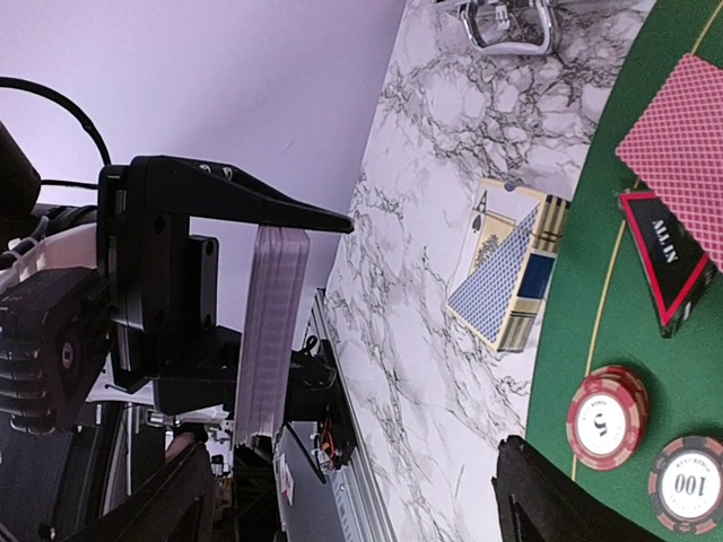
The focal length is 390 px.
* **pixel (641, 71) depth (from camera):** 13.6 cm.
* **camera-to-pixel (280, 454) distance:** 84.8 cm.
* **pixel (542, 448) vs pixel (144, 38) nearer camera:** Pixel (542, 448).
